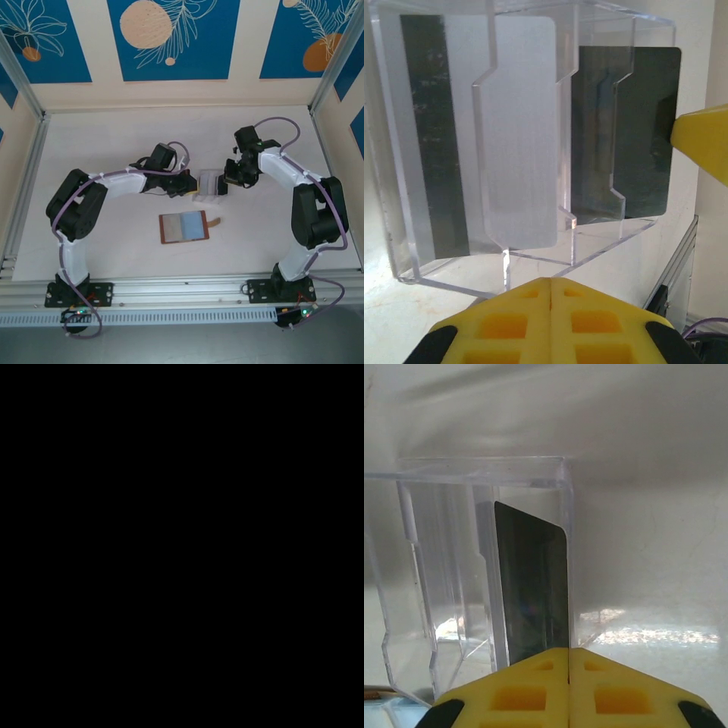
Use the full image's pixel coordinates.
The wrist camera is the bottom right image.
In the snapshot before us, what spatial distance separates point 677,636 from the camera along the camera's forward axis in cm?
14.8

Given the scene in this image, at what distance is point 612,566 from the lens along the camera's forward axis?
0.149m

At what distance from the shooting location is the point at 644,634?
0.505ft

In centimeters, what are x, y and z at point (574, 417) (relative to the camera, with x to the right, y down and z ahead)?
(1.2, -5.3, 13.6)

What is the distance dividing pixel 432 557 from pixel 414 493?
3.3 centimetres

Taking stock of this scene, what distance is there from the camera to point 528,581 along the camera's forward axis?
15.0cm

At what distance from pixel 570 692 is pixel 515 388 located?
0.406 feet

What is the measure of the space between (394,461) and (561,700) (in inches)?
6.27

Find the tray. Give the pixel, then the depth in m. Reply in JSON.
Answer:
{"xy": [423, 561], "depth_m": 0.180}

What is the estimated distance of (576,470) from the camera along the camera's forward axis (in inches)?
5.61

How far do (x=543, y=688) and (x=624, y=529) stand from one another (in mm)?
88

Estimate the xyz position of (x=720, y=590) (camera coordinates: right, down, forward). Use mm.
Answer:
(73, 19, 134)

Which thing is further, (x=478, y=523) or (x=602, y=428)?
(x=478, y=523)

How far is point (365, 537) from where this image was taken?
0.667ft

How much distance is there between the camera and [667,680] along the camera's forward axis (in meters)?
0.156

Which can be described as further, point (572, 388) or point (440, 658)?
point (440, 658)

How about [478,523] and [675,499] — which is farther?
[478,523]

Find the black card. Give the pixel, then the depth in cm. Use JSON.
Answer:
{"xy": [533, 588], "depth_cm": 15.0}

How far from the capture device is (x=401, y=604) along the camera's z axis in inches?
8.14
